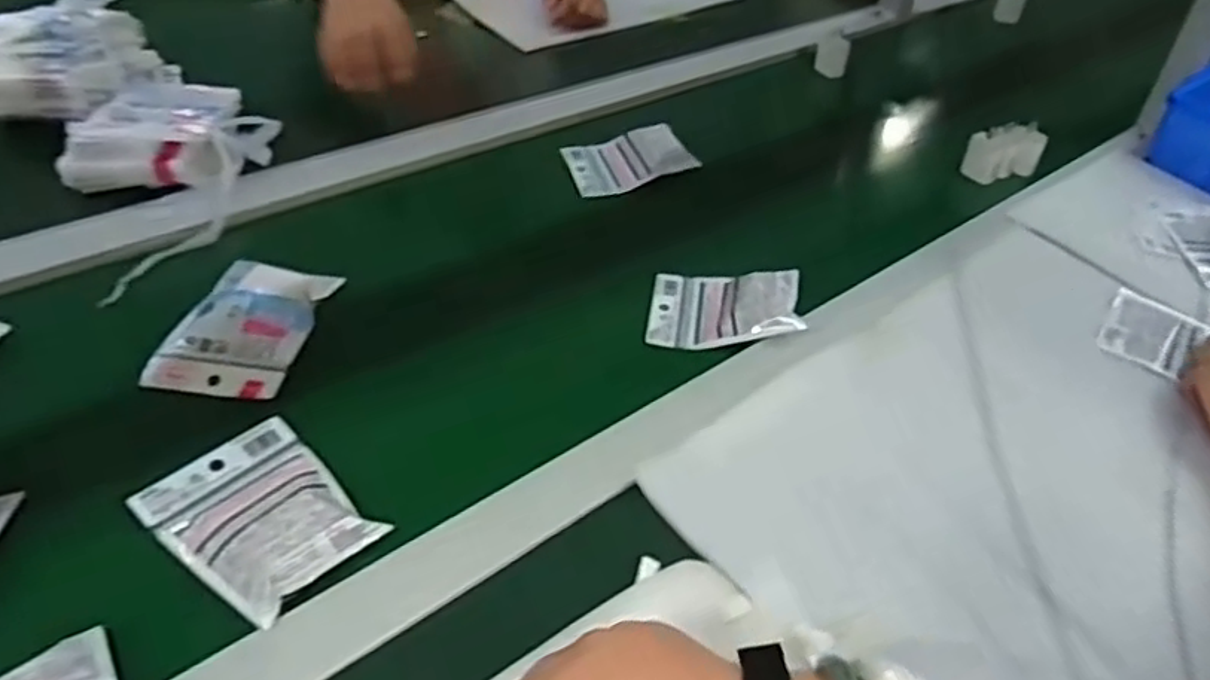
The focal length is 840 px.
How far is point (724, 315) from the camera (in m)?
0.745
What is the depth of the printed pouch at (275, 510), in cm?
53.5
